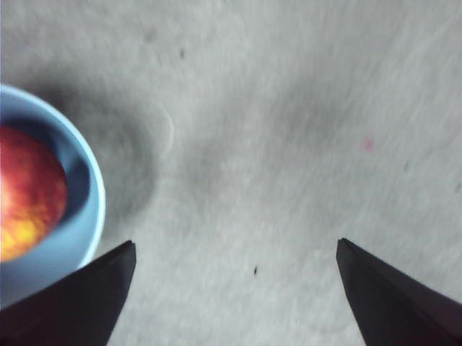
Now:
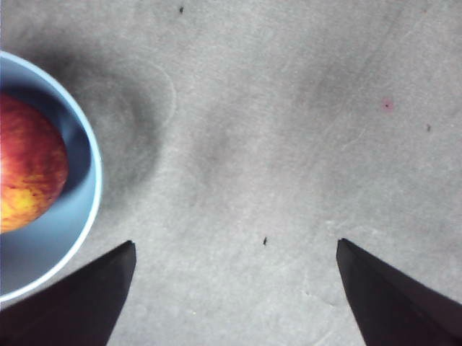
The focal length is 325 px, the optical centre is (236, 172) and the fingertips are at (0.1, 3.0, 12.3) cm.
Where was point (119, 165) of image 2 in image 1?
[116, 195]
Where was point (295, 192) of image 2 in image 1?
[285, 223]
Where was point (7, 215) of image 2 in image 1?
[8, 245]
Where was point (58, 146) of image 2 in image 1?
[59, 177]
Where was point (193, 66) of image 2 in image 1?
[191, 105]
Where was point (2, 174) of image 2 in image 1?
[5, 206]
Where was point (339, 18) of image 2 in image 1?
[325, 67]
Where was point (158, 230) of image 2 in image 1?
[151, 259]
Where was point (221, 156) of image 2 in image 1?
[215, 188]
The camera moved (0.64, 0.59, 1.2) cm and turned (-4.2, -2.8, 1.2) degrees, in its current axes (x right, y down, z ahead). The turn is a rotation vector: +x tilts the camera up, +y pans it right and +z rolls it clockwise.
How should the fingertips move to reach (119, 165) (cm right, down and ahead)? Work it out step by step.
In image 1: (116, 195)
Lens distortion: small
Without the rotation = (116, 195) rotated by (4.2, 2.8, -1.2) degrees = (134, 173)
Disparity in x = 134 - 119 = 15 px
Pixels from centre = 134 - 236 = -102 px
Depth = (focal length × move right - pixels from centre × move ahead) / disparity = (325 × 0.64 - (-102) × 1.2) / 15 = (208 - (-122.4)) / 15 = 330.4 / 15 = 22.0 cm
Right of the camera = (x - centre x) × depth / focal length = (119 - 236) × 22.0 / 325 = -7.9 cm
Down from the camera = (y - centre y) × depth / focal length = (165 - 172) × 22.0 / 325 = -0.5 cm
Offset = (right, down, depth) - fingertips = (-7.9, -0.5, 22.0) - (0.1, 3.0, 12.3) = (-8.0, -3.5, 9.7) cm
Would the fingertips close on that exact spot? no
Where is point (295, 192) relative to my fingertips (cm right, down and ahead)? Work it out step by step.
In image 1: (285, 223)
Lens distortion: small
Without the rotation = (285, 223) rotated by (4.2, 2.8, -1.2) degrees = (302, 198)
Disparity in x = 302 - 295 = 7 px, too small to triangulate
Depth by eye ≈ 22.9 cm
Right of the camera = (x - centre x) × depth / focal length = (295 - 236) × 22.9 / 325 = 4.2 cm
Down from the camera = (y - centre y) × depth / focal length = (192 - 172) × 22.9 / 325 = 1.4 cm
Offset = (right, down, depth) - fingertips = (4.2, 1.4, 22.9) - (0.1, 3.0, 12.3) = (4.1, -1.6, 10.6) cm
Would the fingertips close on that exact spot? no
